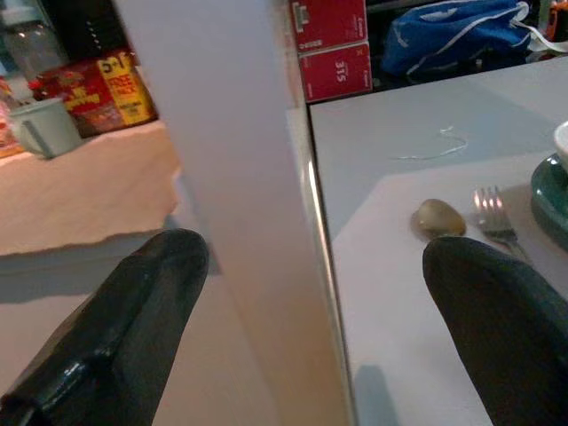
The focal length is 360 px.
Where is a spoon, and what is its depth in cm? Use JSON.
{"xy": [439, 217], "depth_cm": 31.4}
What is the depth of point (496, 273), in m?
0.07
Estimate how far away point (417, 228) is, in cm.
32.2
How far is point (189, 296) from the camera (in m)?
0.09
